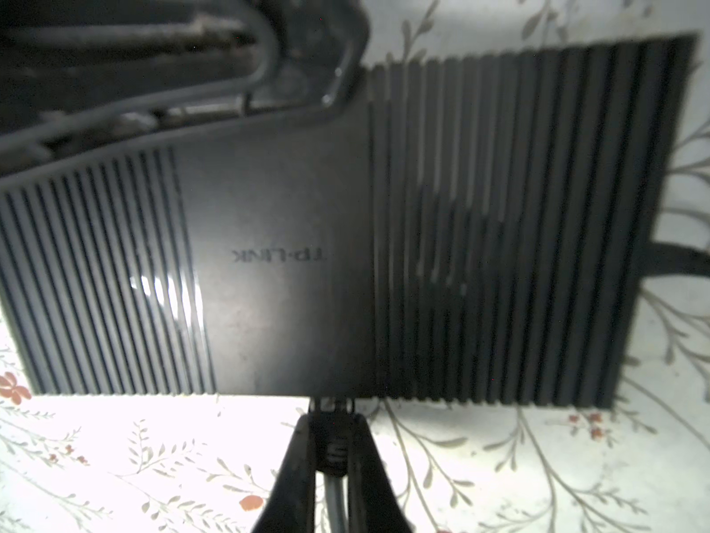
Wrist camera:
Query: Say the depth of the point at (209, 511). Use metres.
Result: I'd say 0.121 metres.
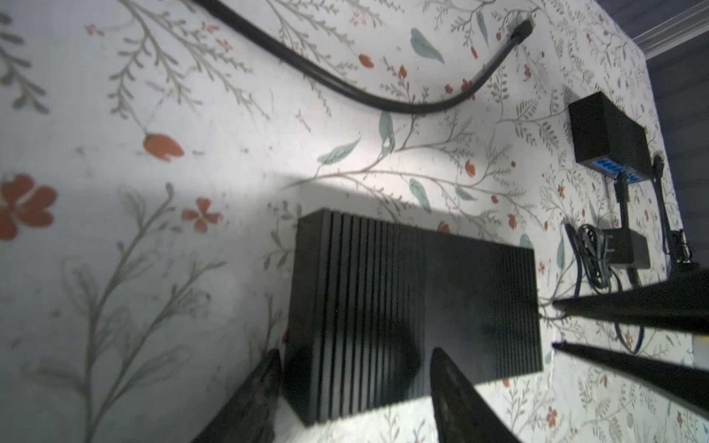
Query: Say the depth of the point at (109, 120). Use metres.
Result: I'd say 0.084 metres.
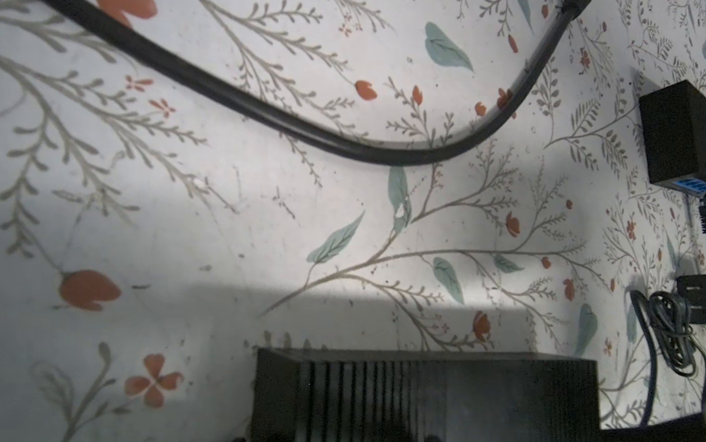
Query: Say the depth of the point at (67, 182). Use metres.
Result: I'd say 0.083 metres.
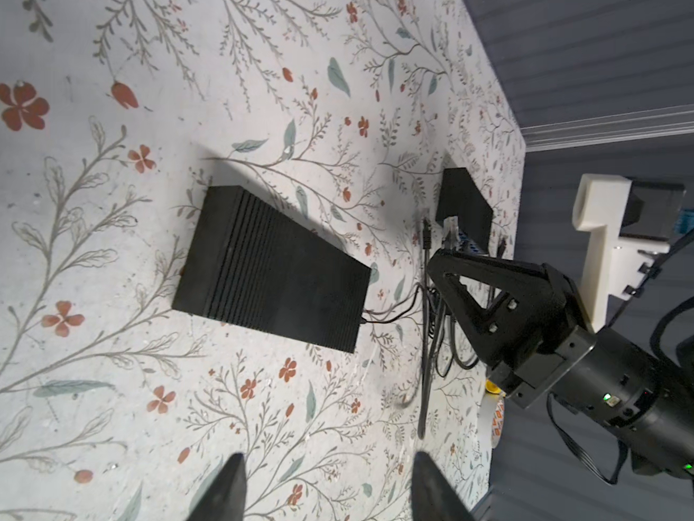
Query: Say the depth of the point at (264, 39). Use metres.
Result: I'd say 0.223 metres.
